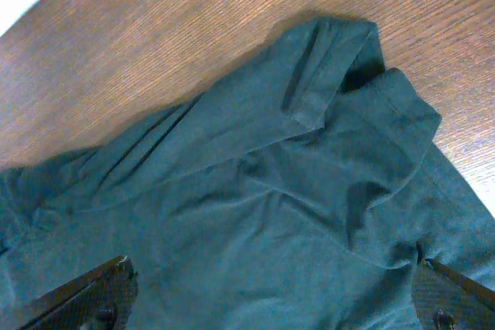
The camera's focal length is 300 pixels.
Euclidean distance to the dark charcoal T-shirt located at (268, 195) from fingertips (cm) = 20.1
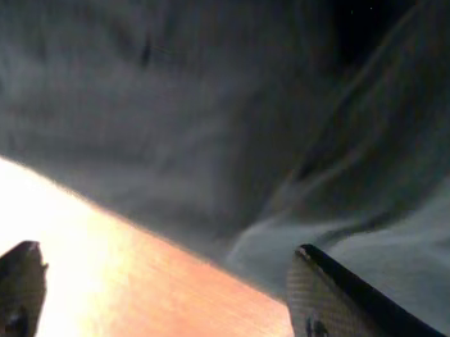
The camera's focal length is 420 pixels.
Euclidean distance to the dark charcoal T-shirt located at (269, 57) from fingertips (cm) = 6.6
